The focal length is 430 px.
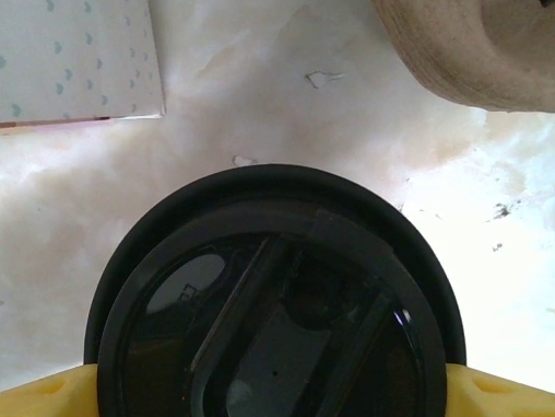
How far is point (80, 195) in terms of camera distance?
22.8 centimetres

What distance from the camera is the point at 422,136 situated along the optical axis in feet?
0.631

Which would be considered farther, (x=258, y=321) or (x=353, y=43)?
(x=353, y=43)

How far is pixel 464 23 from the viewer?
10.2 centimetres

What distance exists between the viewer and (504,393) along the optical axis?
7.6 centimetres

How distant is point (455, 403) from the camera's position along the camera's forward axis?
80 mm

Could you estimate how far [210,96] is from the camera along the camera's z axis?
0.667ft

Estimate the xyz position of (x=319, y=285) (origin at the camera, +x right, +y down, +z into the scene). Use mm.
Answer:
(8, 15, 87)

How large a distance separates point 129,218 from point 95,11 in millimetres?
109

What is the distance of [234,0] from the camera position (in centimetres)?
19.1

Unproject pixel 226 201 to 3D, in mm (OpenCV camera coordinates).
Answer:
(-11, -1, 94)

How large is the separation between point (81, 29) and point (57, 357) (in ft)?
0.674

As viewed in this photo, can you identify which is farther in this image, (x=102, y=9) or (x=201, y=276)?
(x=102, y=9)

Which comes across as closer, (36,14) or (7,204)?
(36,14)

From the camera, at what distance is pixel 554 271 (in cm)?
19.8

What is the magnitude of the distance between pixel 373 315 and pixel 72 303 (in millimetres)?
215

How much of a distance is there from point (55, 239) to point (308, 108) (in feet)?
0.516
